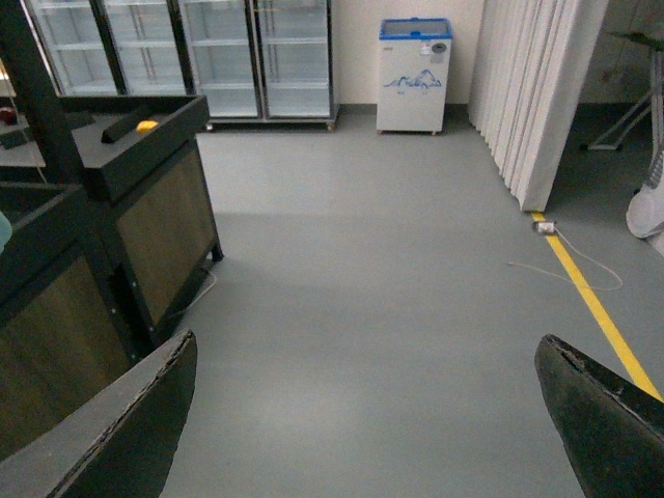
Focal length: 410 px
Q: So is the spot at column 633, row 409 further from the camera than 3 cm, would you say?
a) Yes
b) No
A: a)
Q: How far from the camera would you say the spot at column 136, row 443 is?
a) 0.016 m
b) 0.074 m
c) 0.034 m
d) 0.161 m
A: b)
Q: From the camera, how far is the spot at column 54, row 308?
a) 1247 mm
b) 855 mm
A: b)
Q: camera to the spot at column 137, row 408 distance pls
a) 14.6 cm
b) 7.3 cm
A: b)
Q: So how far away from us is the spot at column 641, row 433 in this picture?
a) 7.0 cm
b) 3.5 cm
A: a)
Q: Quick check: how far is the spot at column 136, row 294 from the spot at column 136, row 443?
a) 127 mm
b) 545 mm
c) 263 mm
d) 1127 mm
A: d)
